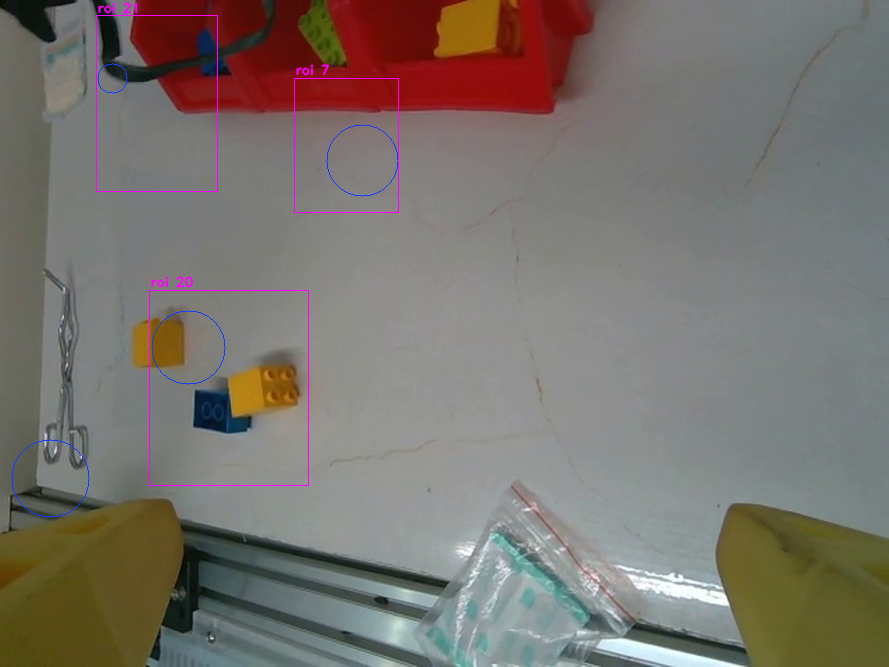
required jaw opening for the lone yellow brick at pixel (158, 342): 1.8 inches.
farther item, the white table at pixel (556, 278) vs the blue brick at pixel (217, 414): The blue brick.
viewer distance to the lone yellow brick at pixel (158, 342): 19.3 inches.
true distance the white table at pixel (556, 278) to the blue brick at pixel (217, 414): 11.5 inches.
